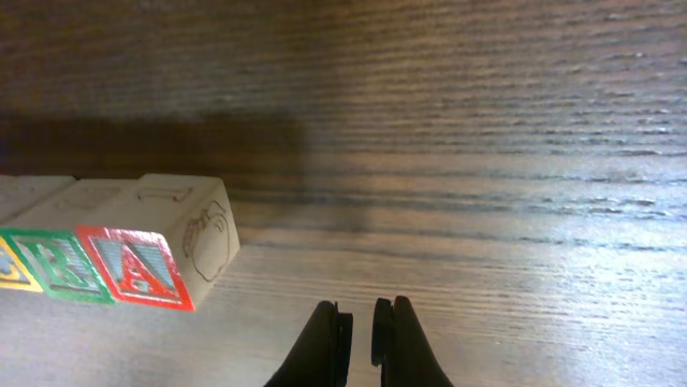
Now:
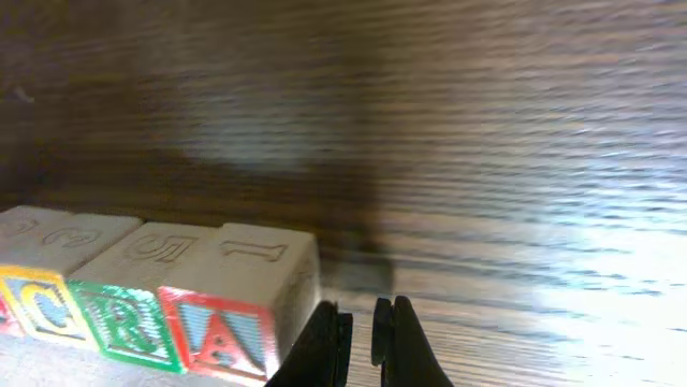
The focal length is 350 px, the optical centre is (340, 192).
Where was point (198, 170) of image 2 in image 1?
[115, 128]
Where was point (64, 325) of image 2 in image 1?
[10, 271]
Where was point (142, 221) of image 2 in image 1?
[74, 179]
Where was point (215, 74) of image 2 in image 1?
[109, 35]
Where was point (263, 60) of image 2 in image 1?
[147, 18]
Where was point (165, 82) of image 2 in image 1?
[66, 45]
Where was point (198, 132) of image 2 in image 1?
[107, 92]
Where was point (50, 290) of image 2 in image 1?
out of view
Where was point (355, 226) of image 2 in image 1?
[259, 169]
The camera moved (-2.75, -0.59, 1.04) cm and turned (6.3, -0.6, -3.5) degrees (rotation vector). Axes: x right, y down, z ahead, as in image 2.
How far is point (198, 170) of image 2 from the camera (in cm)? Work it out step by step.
In image 1: (115, 128)
Lens distortion: small
Without the rotation = (115, 128) rotated by (-6.3, 0.6, 3.5) degrees = (127, 154)
Parallax in x = 127 - 198 = -71 px
Pixels from centre = 127 - 340 = -213 px
Depth = (focal length * move right - pixels from centre * move ahead) / parallax = (350 * (-2.75) - (-213) * 1.04) / (-71) = (-962.5 - (-221.52)) / (-71) = -740.98 / (-71) = 10.4 cm
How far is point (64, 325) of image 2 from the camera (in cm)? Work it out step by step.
In image 1: (10, 271)
Lens distortion: small
Without the rotation = (10, 271) rotated by (-6.3, 0.6, 3.5) degrees = (2, 291)
Parallax in x = 2 - 64 = -62 px
Pixels from centre = 2 - 340 = -338 px
Depth = (focal length * move right - pixels from centre * move ahead) / parallax = (350 * (-2.75) - (-338) * 1.04) / (-62) = (-962.5 - (-351.52)) / (-62) = -610.98 / (-62) = 9.9 cm
